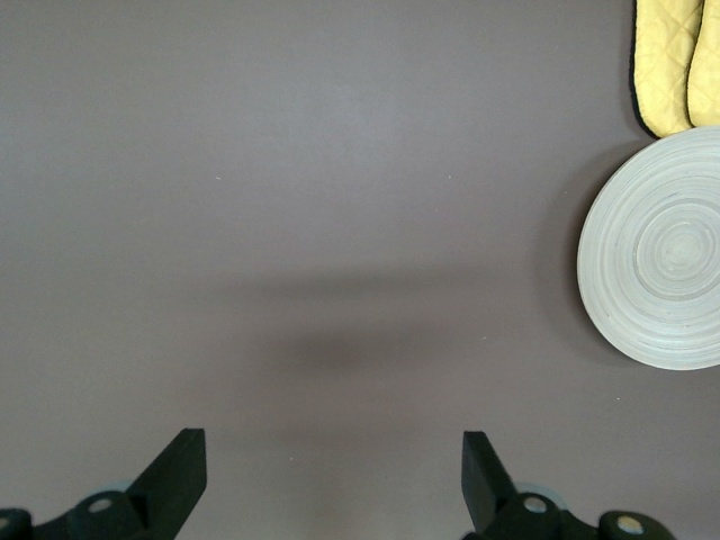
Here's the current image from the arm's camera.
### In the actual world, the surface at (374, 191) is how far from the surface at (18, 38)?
43.8 cm

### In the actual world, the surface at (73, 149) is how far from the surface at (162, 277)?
18.2 cm

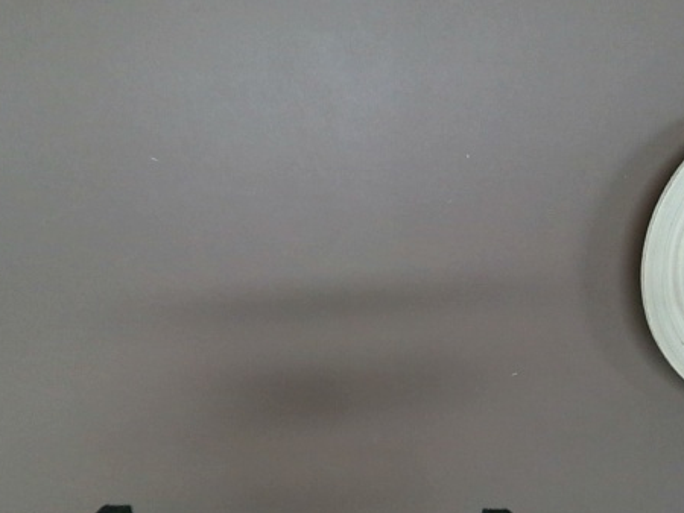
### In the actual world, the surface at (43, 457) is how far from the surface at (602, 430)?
56.1 cm

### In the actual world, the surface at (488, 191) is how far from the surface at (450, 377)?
17.9 cm

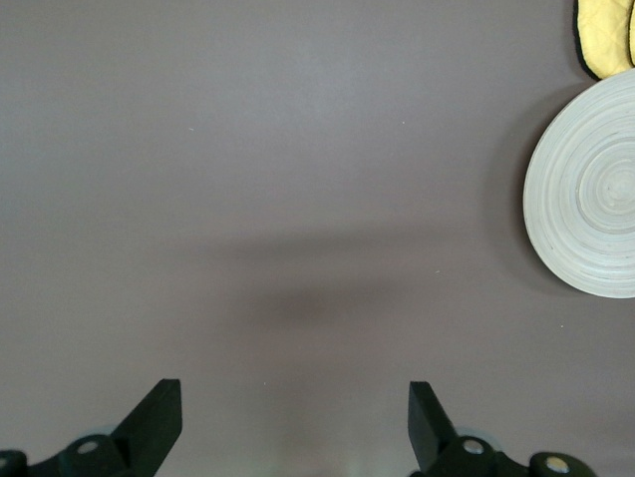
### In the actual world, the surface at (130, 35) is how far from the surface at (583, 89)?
58.7 cm

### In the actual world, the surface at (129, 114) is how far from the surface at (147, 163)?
6.6 cm

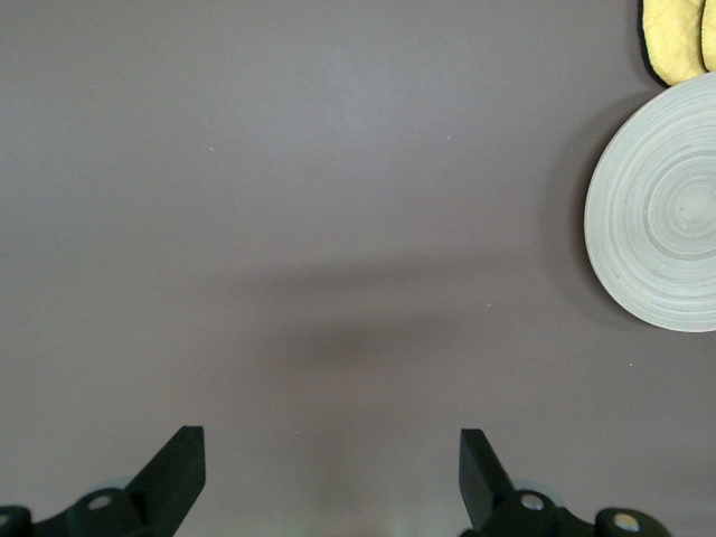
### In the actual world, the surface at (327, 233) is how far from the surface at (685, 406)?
53.5 cm

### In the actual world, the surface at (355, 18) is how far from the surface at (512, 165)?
24.5 cm

